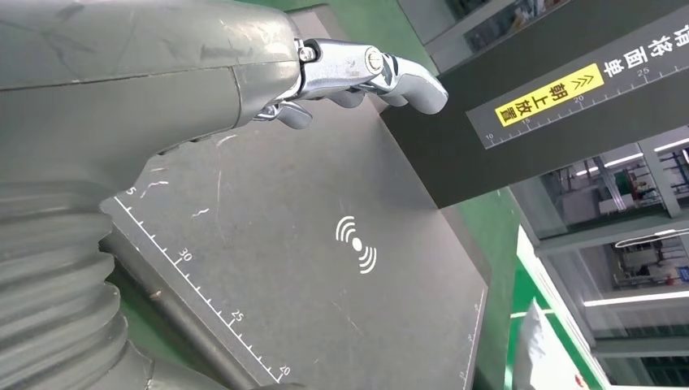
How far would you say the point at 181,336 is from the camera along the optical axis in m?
0.186
